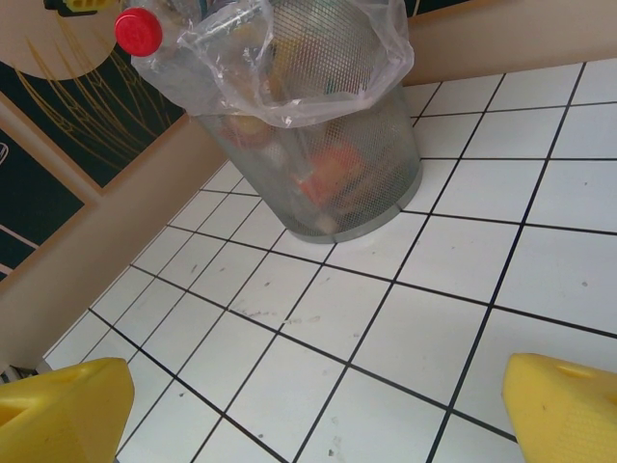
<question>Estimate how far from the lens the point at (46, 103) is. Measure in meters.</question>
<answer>It's roughly 0.642m from the lens.</answer>
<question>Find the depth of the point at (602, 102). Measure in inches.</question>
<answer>It's 17.4in away.</answer>
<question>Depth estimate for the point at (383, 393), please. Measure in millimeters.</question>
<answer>It's about 328mm away.</answer>
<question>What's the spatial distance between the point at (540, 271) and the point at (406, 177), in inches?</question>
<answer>They're about 7.3in apart.</answer>
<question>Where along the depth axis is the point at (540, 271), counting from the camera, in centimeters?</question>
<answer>Close to 33.9cm.</answer>
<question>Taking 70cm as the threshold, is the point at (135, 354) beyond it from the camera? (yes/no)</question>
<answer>No.</answer>
